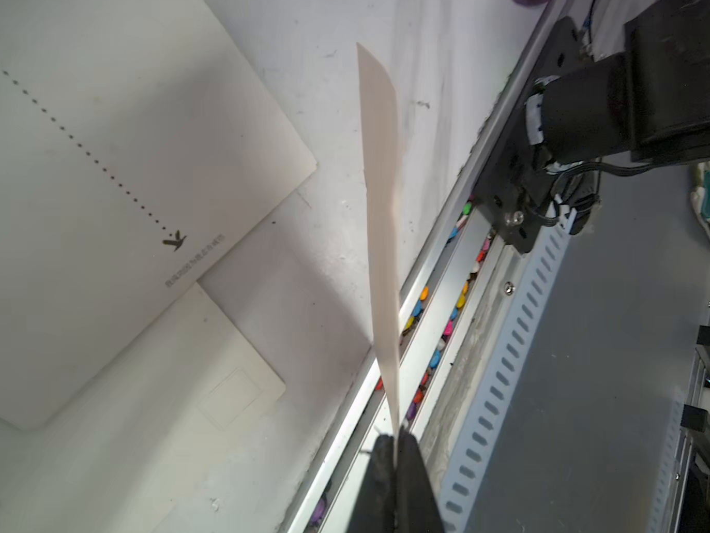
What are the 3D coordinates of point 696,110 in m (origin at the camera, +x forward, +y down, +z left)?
(0.149, -0.072, -0.168)

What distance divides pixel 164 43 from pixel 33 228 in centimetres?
7.8

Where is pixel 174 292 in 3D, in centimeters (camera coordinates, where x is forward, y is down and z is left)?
(15.0, 0.9, 7.0)

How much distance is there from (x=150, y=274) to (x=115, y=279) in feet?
0.036

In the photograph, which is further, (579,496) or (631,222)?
(631,222)

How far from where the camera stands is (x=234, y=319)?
0.162 metres

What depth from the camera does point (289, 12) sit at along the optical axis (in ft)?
0.565

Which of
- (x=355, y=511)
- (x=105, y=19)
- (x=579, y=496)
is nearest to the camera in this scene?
(x=355, y=511)

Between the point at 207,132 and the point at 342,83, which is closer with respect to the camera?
the point at 207,132

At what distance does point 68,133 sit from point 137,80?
29mm

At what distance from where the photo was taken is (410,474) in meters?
0.075

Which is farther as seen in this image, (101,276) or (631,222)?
(631,222)

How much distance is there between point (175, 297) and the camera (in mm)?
150

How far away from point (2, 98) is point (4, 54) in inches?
0.53

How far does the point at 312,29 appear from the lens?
178 millimetres

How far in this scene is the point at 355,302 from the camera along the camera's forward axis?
0.190m

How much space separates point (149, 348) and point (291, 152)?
0.097m

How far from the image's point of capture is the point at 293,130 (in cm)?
17.1

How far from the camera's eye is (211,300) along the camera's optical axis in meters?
0.157

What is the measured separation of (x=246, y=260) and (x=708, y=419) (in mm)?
639

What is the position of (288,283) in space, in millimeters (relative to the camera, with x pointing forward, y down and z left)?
(173, 7, 30)

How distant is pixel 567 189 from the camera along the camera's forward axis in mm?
286

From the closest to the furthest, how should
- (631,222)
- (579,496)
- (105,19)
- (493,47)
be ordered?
(105,19) → (493,47) → (579,496) → (631,222)
